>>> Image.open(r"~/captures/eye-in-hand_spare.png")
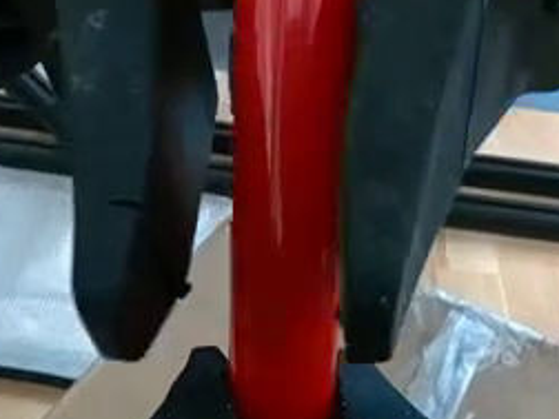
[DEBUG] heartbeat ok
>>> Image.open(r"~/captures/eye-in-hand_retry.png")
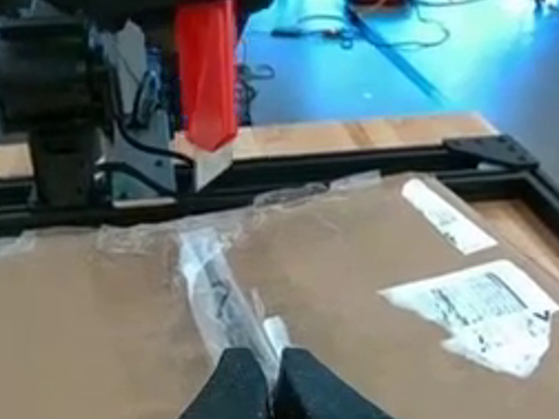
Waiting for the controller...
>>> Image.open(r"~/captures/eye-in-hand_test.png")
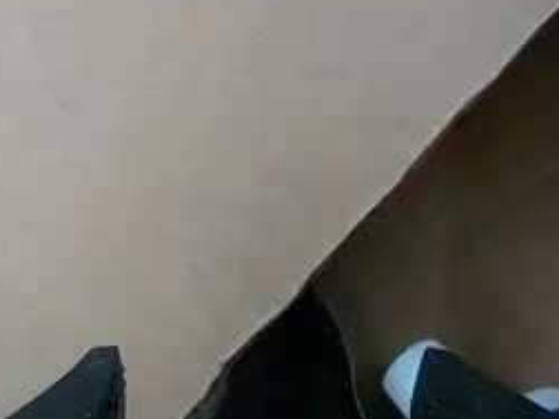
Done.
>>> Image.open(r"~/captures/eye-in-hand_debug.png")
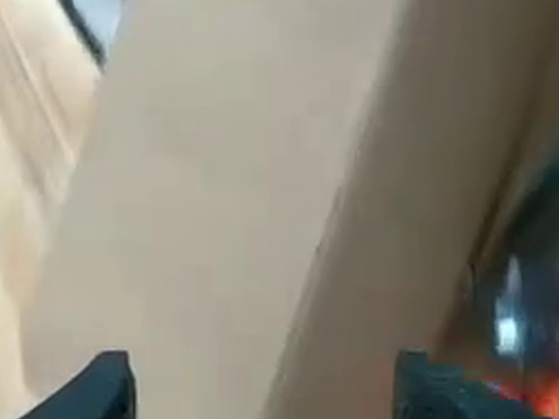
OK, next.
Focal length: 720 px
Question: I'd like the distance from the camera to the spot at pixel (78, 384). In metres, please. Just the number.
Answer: 0.084

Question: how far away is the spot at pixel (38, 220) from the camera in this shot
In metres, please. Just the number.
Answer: 0.445

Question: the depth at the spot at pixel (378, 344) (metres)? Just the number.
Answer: 0.248

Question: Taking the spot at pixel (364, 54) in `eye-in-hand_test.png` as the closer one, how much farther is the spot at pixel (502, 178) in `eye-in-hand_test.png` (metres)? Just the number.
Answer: 0.063

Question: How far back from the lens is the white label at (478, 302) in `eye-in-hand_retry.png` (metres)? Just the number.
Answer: 0.266

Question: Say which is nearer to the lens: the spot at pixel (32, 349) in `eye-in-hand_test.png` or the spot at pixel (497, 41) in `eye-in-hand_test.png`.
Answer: spot at pixel (497, 41) in `eye-in-hand_test.png`

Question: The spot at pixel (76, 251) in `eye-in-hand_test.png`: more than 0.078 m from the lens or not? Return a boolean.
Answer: true

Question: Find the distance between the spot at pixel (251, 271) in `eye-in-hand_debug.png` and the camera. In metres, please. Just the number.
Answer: 0.211

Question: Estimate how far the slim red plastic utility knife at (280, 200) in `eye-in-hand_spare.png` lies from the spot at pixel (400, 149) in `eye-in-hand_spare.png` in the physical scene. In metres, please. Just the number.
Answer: 0.015

